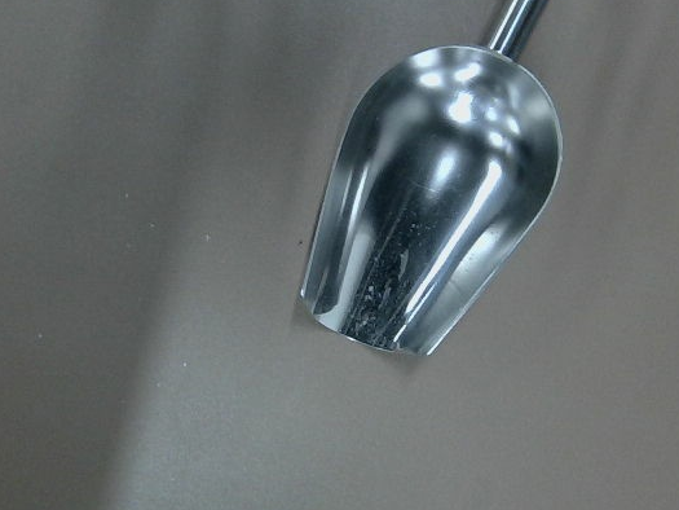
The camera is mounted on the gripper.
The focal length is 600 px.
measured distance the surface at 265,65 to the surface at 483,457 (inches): 9.1
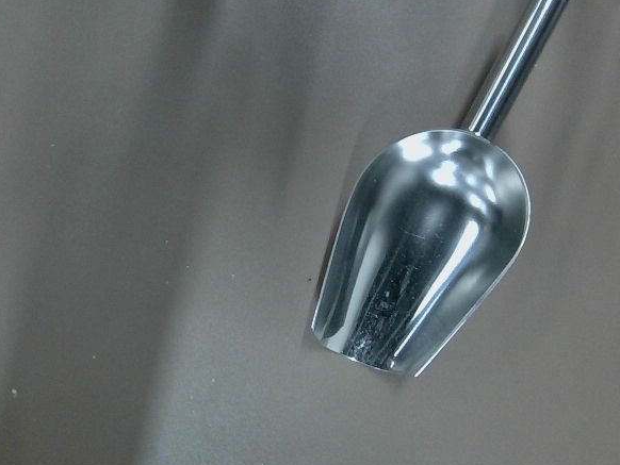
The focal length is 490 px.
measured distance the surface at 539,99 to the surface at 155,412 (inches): 11.9
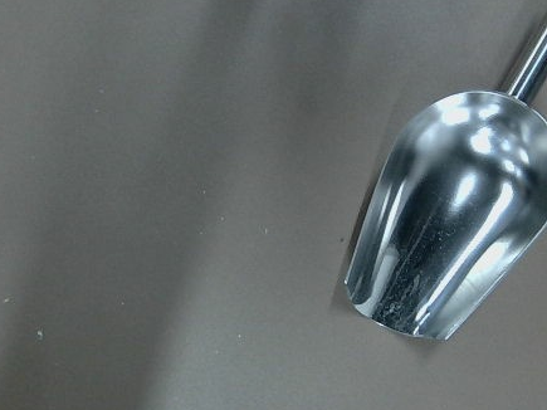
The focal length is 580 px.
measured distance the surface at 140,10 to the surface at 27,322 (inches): 7.6
